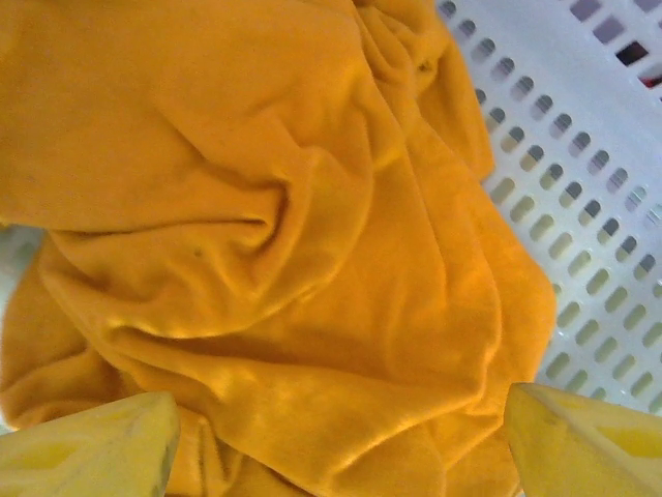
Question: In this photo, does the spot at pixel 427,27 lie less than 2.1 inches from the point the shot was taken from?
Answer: No

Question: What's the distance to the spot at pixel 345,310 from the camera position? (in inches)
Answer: 4.4 inches

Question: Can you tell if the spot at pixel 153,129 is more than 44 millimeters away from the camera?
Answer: Yes

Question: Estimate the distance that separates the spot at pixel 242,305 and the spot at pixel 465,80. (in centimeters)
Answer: 10.1 centimeters

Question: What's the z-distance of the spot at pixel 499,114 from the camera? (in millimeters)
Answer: 140 millimeters

